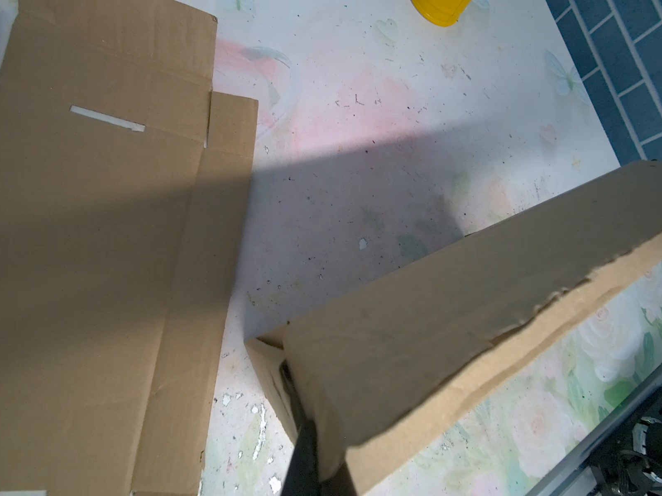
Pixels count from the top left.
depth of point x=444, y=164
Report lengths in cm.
38.1 centimetres
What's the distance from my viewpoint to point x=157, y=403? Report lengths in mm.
202 millimetres
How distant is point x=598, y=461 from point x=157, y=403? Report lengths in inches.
19.7 inches
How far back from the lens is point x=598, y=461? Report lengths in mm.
342 millimetres
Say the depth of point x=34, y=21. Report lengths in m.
0.234 metres
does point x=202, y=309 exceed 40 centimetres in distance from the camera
nope
